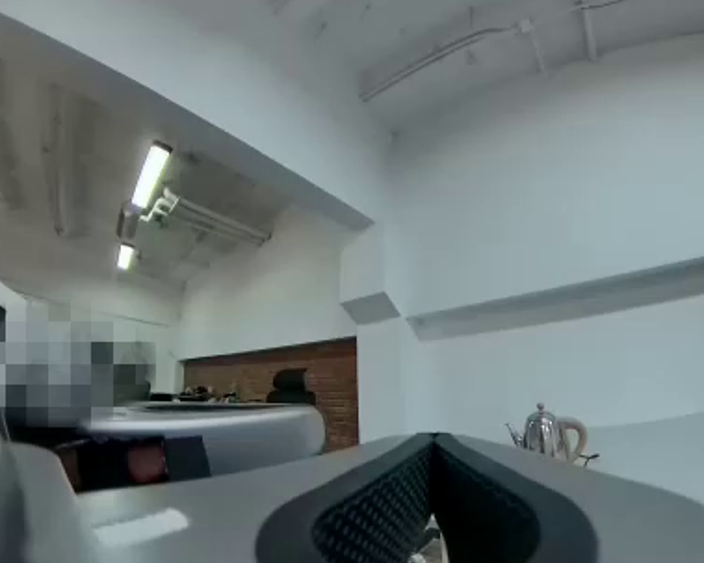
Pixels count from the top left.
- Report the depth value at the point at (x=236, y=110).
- Around 1345 millimetres
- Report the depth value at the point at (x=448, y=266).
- Around 1623 millimetres
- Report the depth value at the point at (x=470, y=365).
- Around 1526 millimetres
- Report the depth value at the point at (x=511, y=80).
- Around 1614 millimetres
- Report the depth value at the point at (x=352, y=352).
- Around 2286 millimetres
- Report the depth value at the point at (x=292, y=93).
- Around 1608 millimetres
